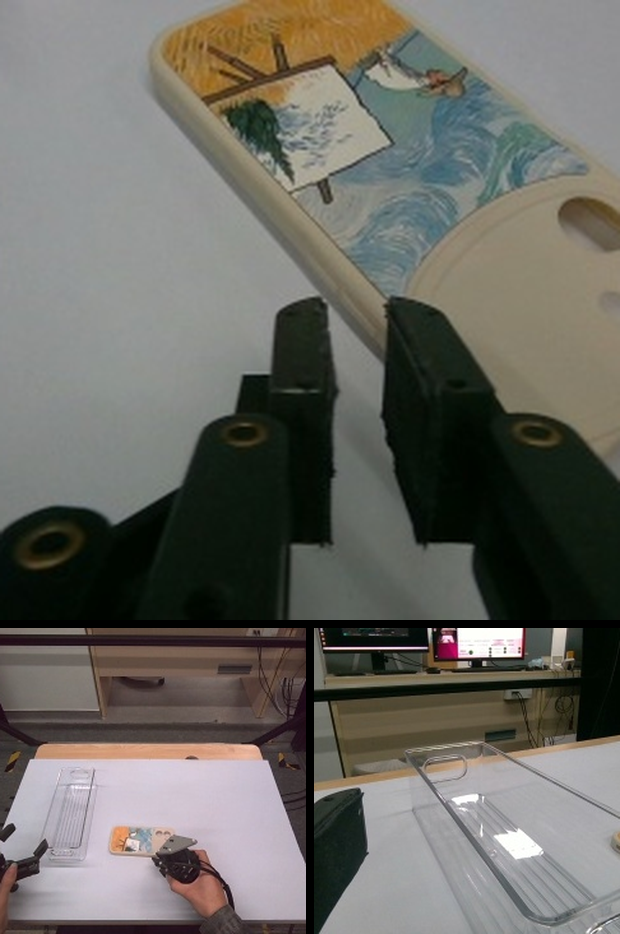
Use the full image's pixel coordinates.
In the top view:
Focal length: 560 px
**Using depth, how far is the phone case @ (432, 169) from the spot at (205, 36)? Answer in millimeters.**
84

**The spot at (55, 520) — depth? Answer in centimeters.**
5.9

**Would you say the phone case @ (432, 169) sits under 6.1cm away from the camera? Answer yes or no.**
no

